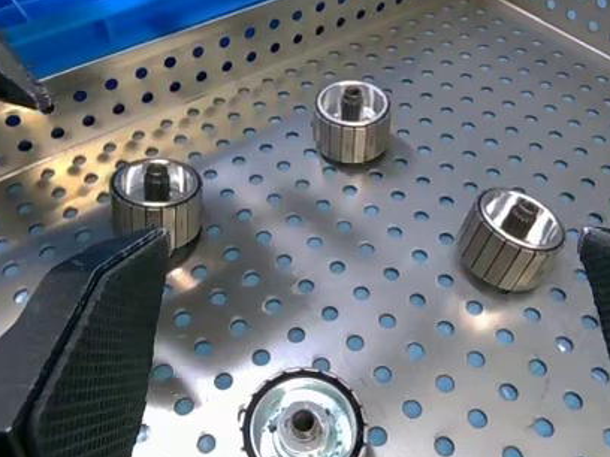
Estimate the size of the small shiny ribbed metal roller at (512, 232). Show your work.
Physical span ≈ 3.5 cm
Endpoints: (487, 281), (531, 198)
Apparent span = sqrt((531 - 487)^2 + (281 - 198)^2) = 94 px
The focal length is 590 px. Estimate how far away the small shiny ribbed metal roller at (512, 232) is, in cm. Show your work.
Distance = focal length * physical span / apparent span = 590 * 3.5 / 94 = 22.0 cm
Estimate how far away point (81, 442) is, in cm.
6.4
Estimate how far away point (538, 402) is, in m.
0.195
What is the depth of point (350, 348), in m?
0.211
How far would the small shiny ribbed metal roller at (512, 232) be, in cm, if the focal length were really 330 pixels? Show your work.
Distance = focal length * physical span / apparent span = 330 * 3.5 / 94 = 12.3 cm
